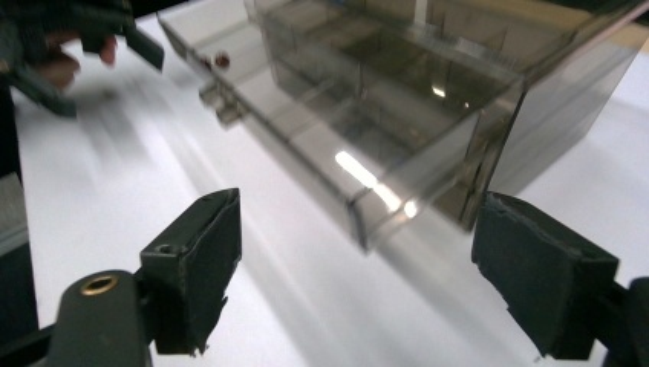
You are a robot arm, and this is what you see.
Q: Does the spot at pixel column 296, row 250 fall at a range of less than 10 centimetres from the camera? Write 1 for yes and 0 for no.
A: 0
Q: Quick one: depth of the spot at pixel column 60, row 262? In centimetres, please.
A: 23.1 centimetres.
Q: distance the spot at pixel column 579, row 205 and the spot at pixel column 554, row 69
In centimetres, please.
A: 12.0 centimetres.
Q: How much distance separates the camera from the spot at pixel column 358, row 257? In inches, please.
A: 8.0 inches.
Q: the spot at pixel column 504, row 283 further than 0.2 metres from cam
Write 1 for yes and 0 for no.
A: 0
